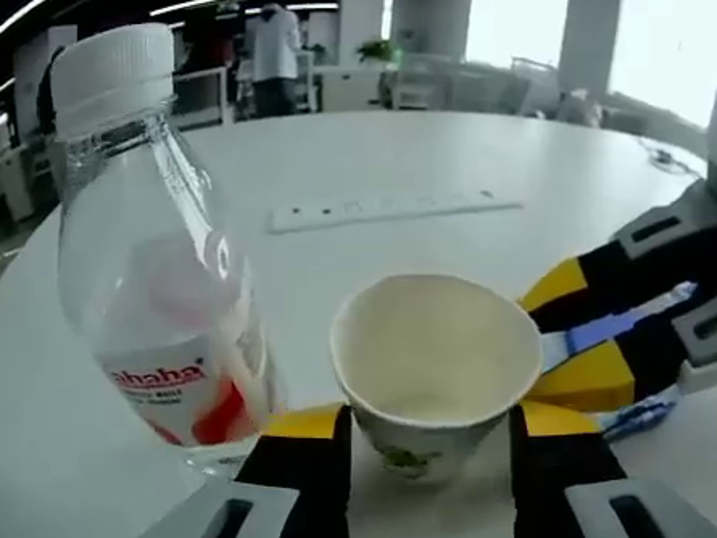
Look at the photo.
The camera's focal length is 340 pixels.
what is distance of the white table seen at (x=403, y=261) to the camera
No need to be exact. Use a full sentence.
In camera coordinates, the white table seen at (x=403, y=261) has a depth of 0.28 m.
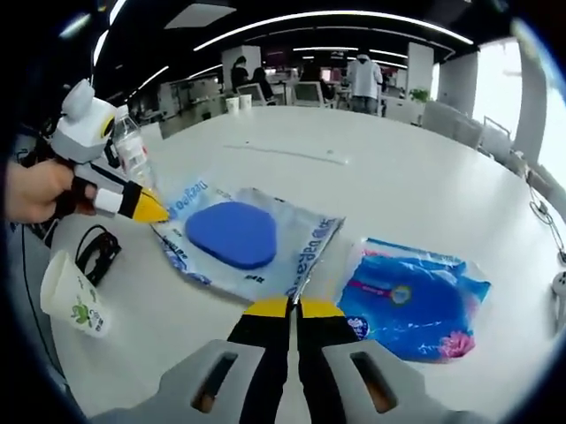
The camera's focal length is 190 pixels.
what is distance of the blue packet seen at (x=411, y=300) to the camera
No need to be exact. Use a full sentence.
In camera coordinates, the blue packet seen at (x=411, y=300) has a depth of 0.11 m.
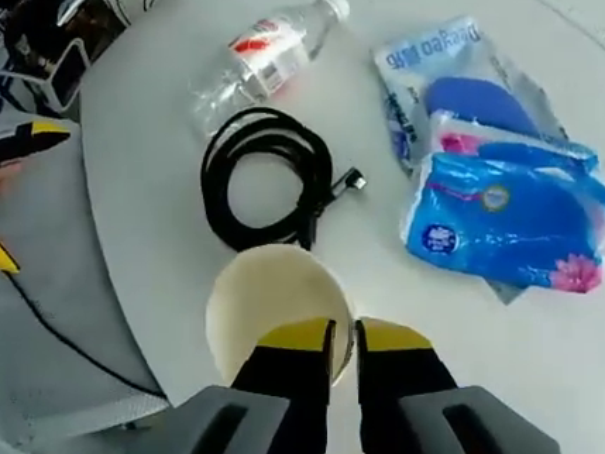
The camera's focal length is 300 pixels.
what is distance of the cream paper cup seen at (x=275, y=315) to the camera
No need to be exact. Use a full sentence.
In camera coordinates, the cream paper cup seen at (x=275, y=315) has a depth of 0.13 m.
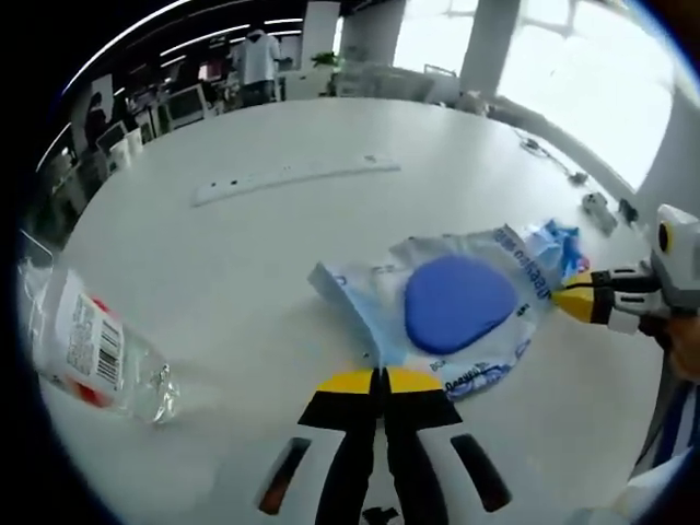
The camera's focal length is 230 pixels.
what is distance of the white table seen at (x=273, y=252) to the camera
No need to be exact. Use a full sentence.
In camera coordinates, the white table seen at (x=273, y=252) has a depth of 0.19 m.
